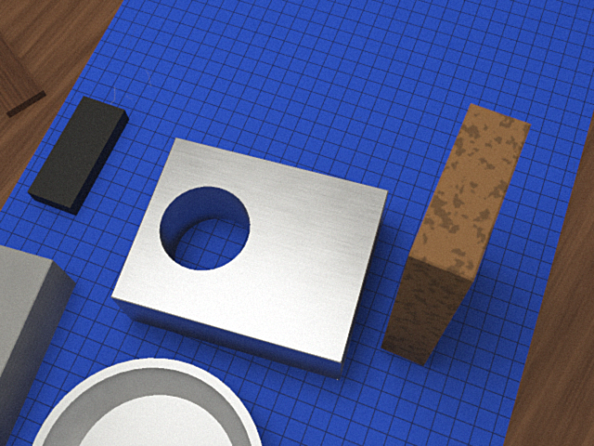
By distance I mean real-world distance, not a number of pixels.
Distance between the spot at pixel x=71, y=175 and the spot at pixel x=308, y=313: 6 in
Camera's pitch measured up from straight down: 23 degrees
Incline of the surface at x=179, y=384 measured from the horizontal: 57 degrees
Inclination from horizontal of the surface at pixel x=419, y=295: 90 degrees
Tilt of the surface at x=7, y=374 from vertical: 0 degrees
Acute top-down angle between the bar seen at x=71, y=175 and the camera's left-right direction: 68 degrees
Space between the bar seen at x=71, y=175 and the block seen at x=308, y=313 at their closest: 2 in
